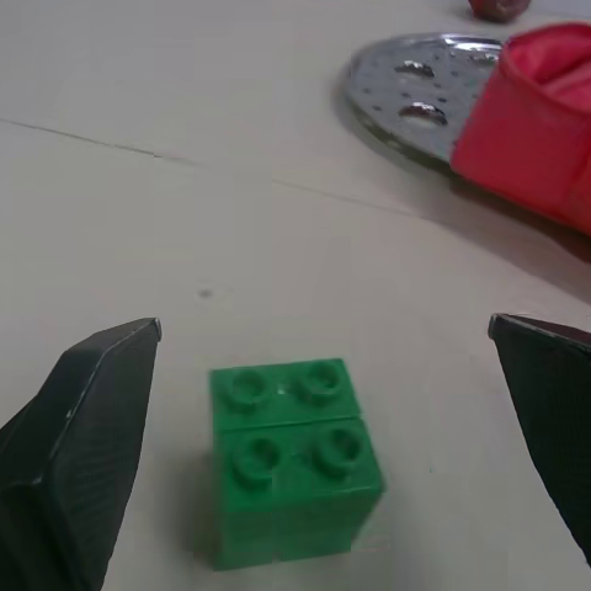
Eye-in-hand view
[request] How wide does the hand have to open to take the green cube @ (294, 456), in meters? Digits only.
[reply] 0.033
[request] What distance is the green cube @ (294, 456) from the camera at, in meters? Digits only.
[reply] 0.099
